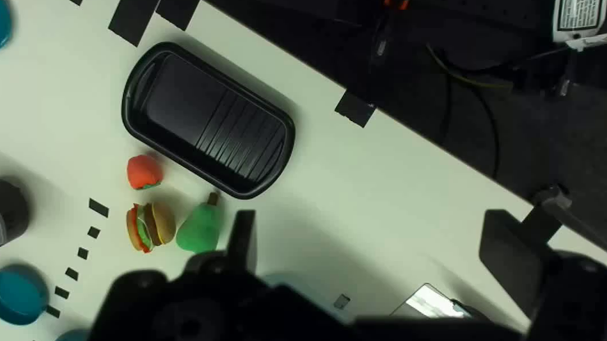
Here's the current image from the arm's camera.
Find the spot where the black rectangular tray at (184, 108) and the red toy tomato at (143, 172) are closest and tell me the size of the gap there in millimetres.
21

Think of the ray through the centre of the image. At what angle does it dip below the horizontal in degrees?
71

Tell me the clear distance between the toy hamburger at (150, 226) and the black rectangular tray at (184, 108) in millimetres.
79

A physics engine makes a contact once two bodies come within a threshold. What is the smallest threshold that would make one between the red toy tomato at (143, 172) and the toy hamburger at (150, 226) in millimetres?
27

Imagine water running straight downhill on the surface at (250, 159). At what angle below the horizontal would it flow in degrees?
8

